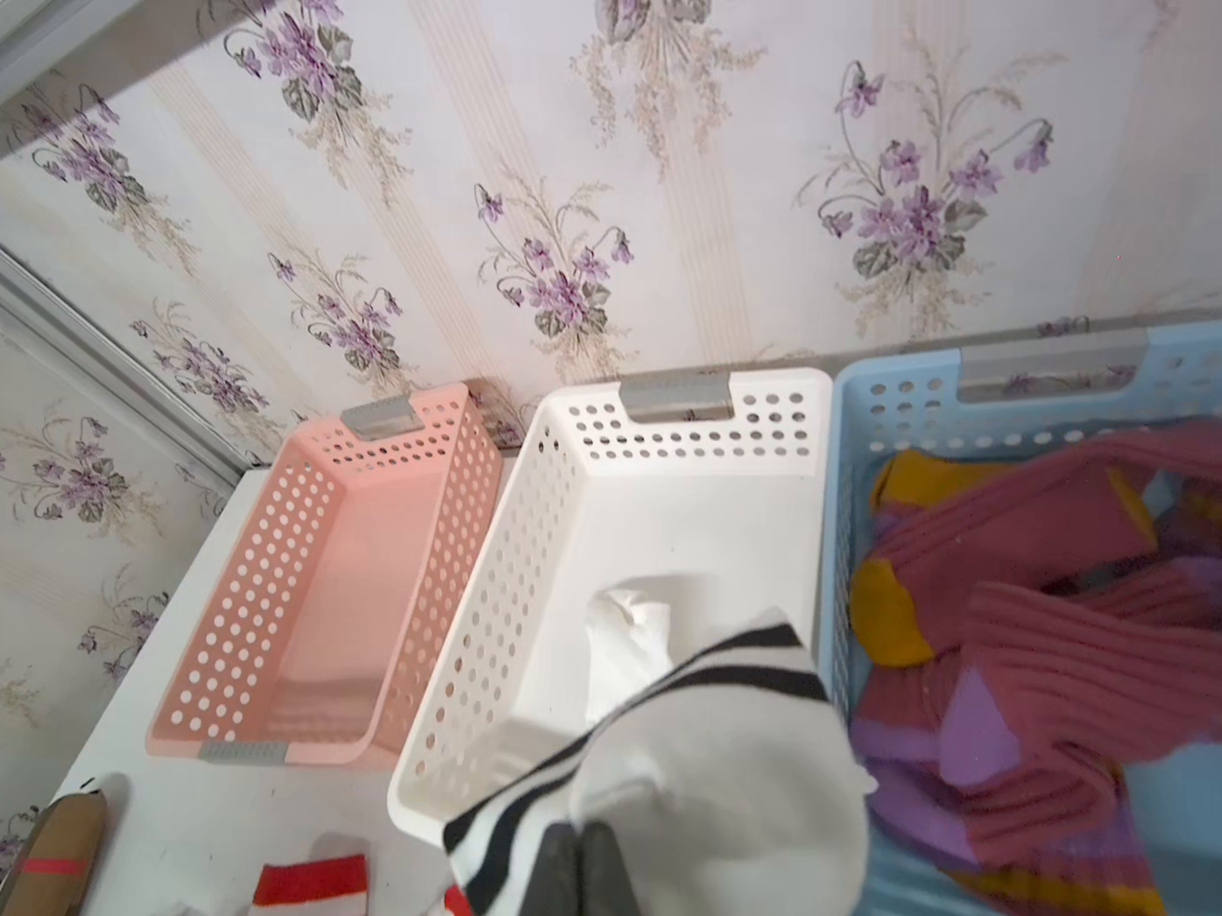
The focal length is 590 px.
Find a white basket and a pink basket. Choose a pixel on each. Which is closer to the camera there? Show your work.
White basket: pixel (679, 512), depth ≈ 44.9 cm
Pink basket: pixel (311, 658), depth ≈ 51.9 cm
Compare the depths: 44.9 < 51.9
Answer: white basket
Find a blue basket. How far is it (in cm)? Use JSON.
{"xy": [1216, 815], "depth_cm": 25.7}
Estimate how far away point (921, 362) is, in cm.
33.8
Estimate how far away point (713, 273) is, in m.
0.409
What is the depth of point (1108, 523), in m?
0.298
